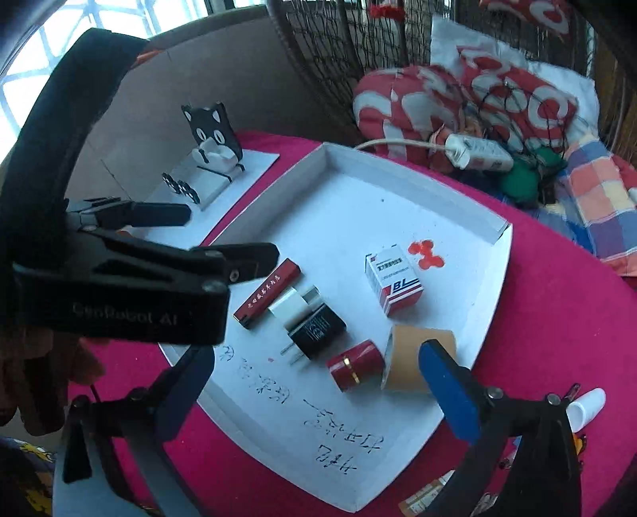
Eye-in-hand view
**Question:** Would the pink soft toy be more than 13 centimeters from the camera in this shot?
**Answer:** No pink soft toy visible

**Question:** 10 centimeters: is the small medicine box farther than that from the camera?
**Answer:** Yes

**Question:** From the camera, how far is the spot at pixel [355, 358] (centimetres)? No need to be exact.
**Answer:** 17

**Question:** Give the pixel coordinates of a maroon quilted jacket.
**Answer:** No maroon quilted jacket in this image

